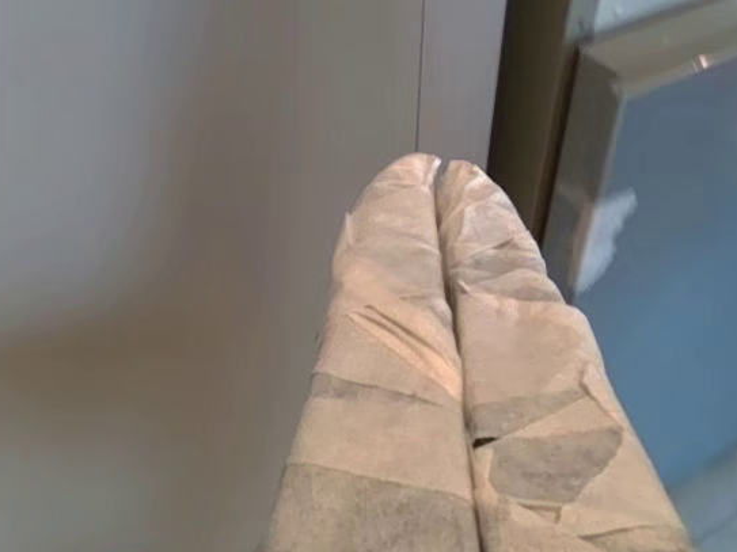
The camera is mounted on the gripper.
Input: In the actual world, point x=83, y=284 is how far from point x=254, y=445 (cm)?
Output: 26.0
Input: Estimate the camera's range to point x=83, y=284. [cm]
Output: 51.4
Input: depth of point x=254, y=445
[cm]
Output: 72.4
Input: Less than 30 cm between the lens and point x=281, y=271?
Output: No.
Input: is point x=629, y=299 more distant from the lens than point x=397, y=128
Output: Yes.
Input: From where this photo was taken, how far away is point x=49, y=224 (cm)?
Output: 47.5
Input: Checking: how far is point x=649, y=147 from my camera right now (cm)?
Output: 60.8
